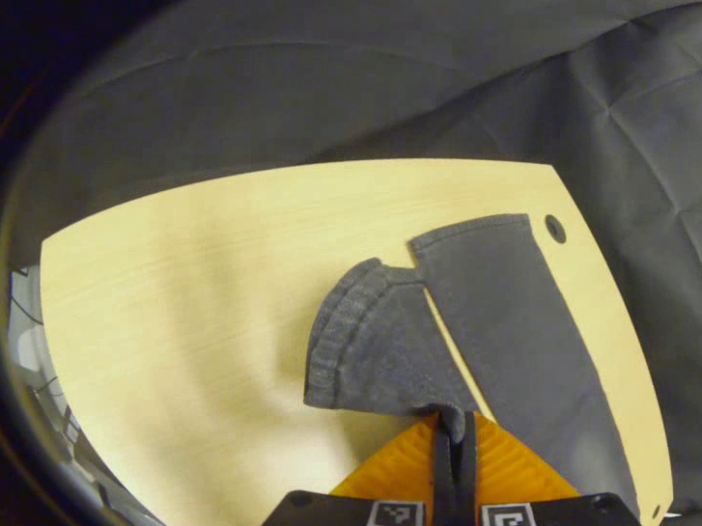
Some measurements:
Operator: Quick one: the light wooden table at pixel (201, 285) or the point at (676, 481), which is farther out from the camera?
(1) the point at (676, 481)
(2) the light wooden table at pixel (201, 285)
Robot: 1
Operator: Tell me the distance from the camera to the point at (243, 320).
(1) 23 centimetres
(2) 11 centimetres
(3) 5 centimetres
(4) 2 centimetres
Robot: 1
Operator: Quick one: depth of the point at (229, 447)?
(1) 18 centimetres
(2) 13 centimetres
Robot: 1
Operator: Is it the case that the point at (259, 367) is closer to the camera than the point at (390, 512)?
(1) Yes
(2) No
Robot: 2
